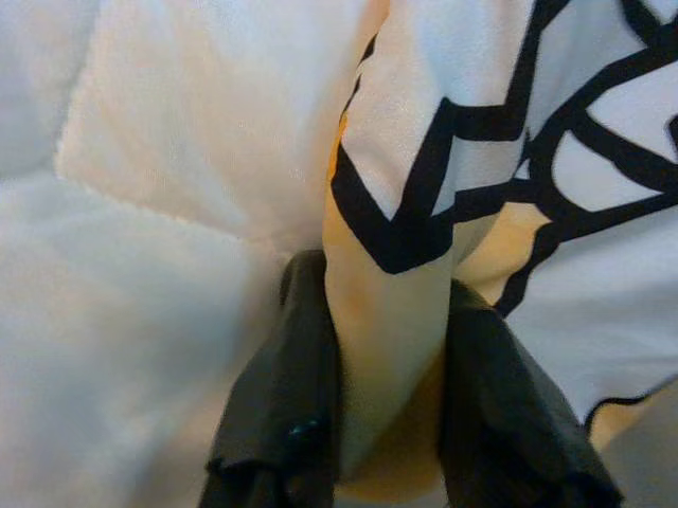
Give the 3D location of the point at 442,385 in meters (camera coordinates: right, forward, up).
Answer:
(0.016, 0.068, -0.021)

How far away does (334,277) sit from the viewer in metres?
0.067

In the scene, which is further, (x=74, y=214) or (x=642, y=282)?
(x=642, y=282)

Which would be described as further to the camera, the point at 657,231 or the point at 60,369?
the point at 657,231

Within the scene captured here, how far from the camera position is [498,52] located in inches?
2.56

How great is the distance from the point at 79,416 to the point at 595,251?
11.4 cm

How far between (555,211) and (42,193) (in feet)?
0.334

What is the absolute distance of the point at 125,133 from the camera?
7.5 centimetres

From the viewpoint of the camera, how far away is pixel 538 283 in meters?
0.103

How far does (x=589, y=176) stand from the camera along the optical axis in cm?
9.6

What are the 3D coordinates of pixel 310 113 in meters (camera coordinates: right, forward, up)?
(-0.006, 0.079, 0.026)

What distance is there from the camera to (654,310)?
107 mm

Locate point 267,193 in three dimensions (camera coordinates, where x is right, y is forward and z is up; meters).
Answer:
(-0.015, 0.085, 0.012)

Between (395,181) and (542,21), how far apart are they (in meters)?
0.038

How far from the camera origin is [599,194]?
9.7cm

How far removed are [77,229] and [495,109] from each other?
74 mm

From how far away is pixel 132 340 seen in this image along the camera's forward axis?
8.2 cm

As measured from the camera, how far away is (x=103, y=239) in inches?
3.07

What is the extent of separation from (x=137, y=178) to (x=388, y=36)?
0.050 meters

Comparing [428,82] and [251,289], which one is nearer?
[428,82]

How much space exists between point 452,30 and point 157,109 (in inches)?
2.01
